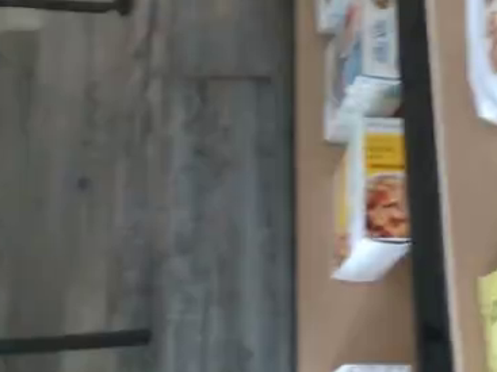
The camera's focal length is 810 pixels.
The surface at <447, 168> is 0 cm above the shelf.
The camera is 33 cm above the shelf.
